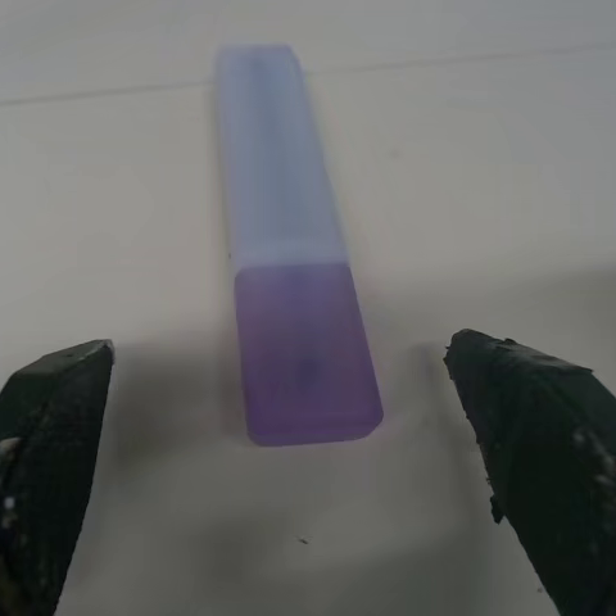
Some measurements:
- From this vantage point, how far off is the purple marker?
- 11.9 centimeters
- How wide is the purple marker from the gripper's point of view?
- 2.7 centimeters
